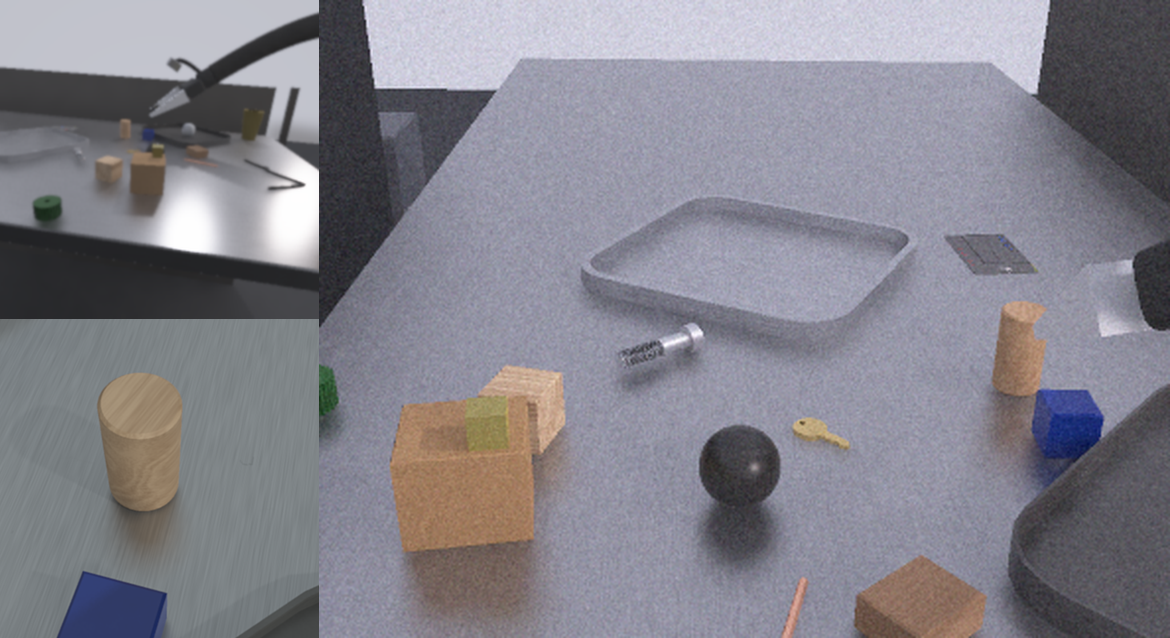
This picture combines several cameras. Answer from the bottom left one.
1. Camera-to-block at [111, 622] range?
~18.1 centimetres.
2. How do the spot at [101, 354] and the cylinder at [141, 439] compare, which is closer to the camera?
The cylinder at [141, 439].
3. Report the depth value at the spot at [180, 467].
~24.7 centimetres.
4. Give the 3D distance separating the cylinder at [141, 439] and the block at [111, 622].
~6.1 centimetres.
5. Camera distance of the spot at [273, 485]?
~24.2 centimetres.
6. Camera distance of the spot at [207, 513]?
~23.5 centimetres.
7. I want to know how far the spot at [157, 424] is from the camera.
~19.2 centimetres.
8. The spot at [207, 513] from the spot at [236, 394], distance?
~6.7 centimetres.
